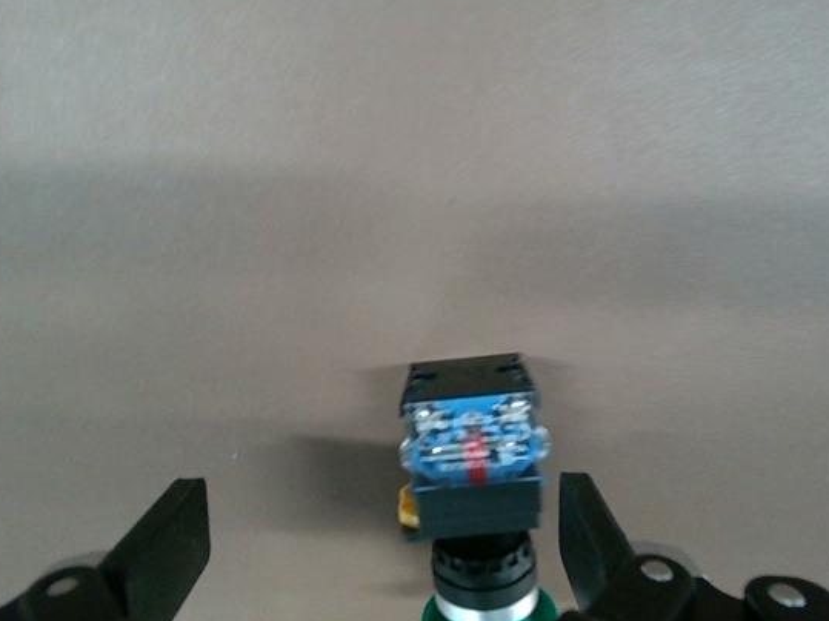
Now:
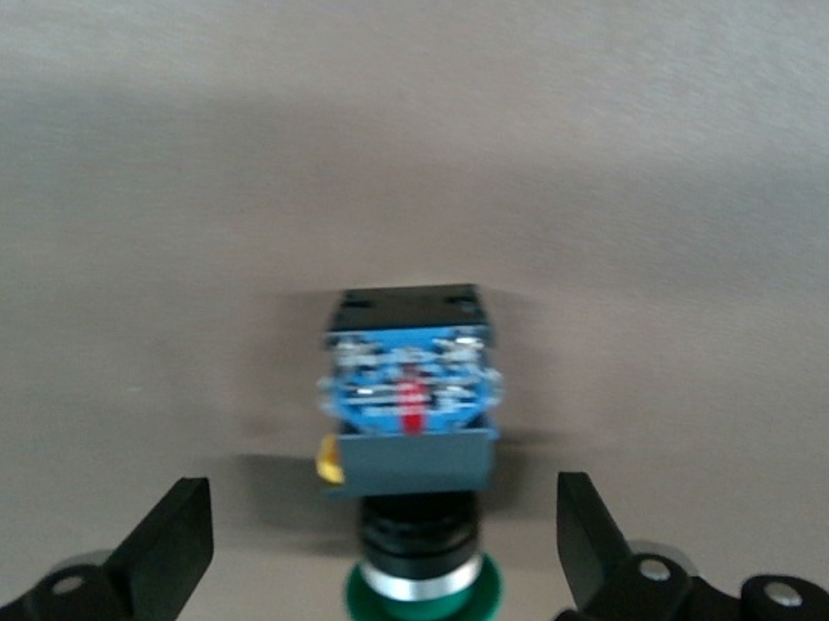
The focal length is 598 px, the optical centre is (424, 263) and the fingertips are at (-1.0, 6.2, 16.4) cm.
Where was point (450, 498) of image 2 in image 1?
[510, 538]
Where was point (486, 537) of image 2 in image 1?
[541, 569]
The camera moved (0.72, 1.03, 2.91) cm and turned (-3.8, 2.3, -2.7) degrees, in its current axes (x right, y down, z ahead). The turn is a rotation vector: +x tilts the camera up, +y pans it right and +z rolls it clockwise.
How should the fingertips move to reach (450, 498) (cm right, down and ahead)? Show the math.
In image 1: (510, 538)
Lens distortion: small
Without the rotation = (510, 538) rotated by (3.8, -2.3, 2.7) degrees = (472, 493)
Disparity in x = 472 - 450 = 22 px
Pixels from centre = 472 - 424 = 48 px
Depth = (focal length × move right - pixels from centre × move ahead) / disparity = (598 × 0.72 - 48 × 2.91) / 22 = (430.56 - 139.68) / 22 = 290.88 / 22 = 13.2 cm
Right of the camera = (x - centre x) × depth / focal length = (450 - 424) × 13.2 / 598 = 0.6 cm
Down from the camera = (y - centre y) × depth / focal length = (498 - 263) × 13.2 / 598 = 5.2 cm
From the fingertips = (right, down, depth) - fingertips = (0.6, 5.2, 13.2) - (-1.0, 6.2, 16.4) = (1.6, -1.0, -3.2) cm
Would the fingertips close on that exact spot? maybe
